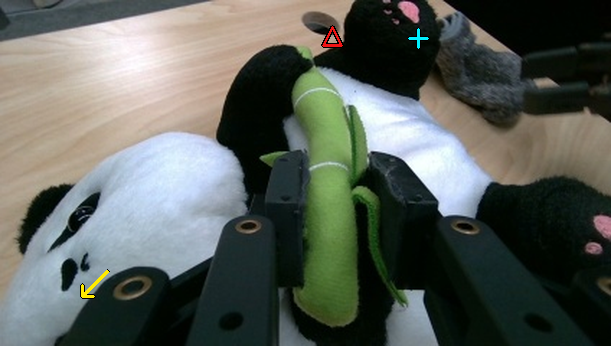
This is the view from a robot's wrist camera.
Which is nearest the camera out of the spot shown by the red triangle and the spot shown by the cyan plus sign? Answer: The spot shown by the cyan plus sign
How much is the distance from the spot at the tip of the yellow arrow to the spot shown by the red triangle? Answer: 0.356 meters
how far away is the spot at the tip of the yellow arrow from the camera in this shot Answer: 0.118 meters
